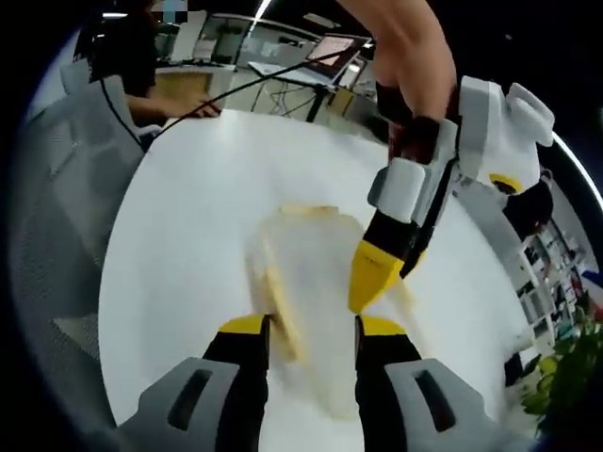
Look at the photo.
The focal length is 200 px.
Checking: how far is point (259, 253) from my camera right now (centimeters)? 21.5 cm
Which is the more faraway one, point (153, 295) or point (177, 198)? point (177, 198)
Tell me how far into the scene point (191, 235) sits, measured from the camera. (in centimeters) 19.4 cm
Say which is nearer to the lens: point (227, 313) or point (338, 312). point (227, 313)
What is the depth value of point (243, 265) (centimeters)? 19.8 cm
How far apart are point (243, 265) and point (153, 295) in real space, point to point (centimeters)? 10.2 cm
